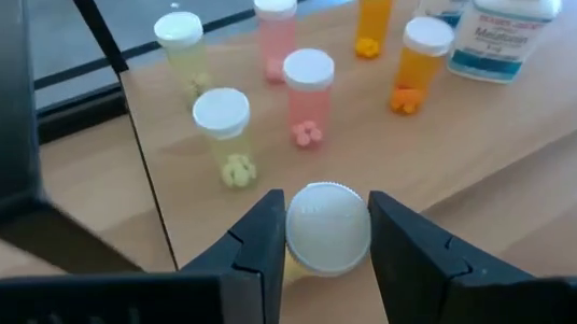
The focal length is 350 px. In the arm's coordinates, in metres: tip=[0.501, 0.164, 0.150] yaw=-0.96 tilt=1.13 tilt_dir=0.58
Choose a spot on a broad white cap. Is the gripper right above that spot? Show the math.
Broad white cap: at (327, 216)
Spot straight below the gripper: (327, 212)
Offset right in the picture: about 0.000 m
Offset up in the picture: about -0.002 m
Picture right, in the arm's axes = (cos(yaw), sin(yaw)) = (cos(-0.96), sin(-0.96)) = (0.574, -0.819)
Picture up, in the arm's axes = (-sin(yaw), cos(yaw)) = (0.819, 0.574)
Move = offset right * picture right + offset up * picture up = 0.000 * (0.574, -0.819) + (-0.002) * (0.819, 0.574) = (-0.002, -0.001) m
Target = tip + move = (0.501, 0.164) + (-0.002, -0.001) = (0.499, 0.163) m
Distance to move = sqrt((-0.002)^2 + (-0.001)^2) = 0.002 m
Lined up (within 0.02 m)? 0.002 < 0.02, so yes
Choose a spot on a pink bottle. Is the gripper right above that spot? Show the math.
Pink bottle: at (308, 64)
Spot straight below the gripper: (327, 212)
Offset right in the picture: about -0.004 m
Offset up in the picture: about 0.098 m
Picture right, in the arm's axes = (cos(yaw), sin(yaw)) = (cos(-0.96), sin(-0.96)) = (0.574, -0.819)
Picture up, in the arm's axes = (-sin(yaw), cos(yaw)) = (0.819, 0.574)
Move = offset right * picture right + offset up * picture up = -0.004 * (0.574, -0.819) + 0.098 * (0.819, 0.574) = (0.078, 0.060) m
Target = tip + move = (0.501, 0.164) + (0.078, 0.060) = (0.579, 0.224) m
Distance to move = sqrt(0.078^2 + 0.060^2) = 0.098 m
Lined up (within 0.02 m)? 0.098 >= 0.02, so no
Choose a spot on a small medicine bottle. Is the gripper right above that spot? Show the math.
Small medicine bottle: at (222, 106)
Spot straight below the gripper: (327, 212)
Offset right in the picture: about -0.043 m
Offset up in the picture: about 0.067 m
Picture right, in the arm's axes = (cos(yaw), sin(yaw)) = (cos(-0.96), sin(-0.96)) = (0.574, -0.819)
Picture up, in the arm's axes = (-sin(yaw), cos(yaw)) = (0.819, 0.574)
Move = offset right * picture right + offset up * picture up = -0.043 * (0.574, -0.819) + 0.067 * (0.819, 0.574) = (0.030, 0.074) m
Target = tip + move = (0.501, 0.164) + (0.030, 0.074) = (0.531, 0.238) m
Distance to move = sqrt(0.030^2 + 0.074^2) = 0.080 m
Lined up (within 0.02 m)? 0.080 >= 0.02, so no
